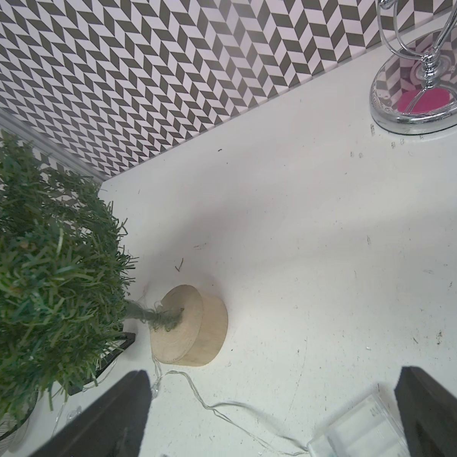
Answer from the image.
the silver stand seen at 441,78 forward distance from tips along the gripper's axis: 283 mm
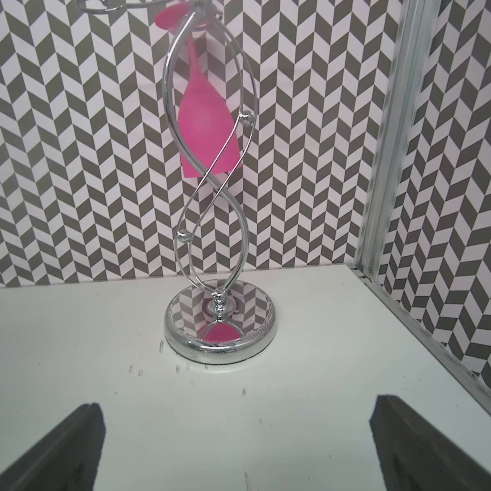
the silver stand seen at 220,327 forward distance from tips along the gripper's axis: 198 mm
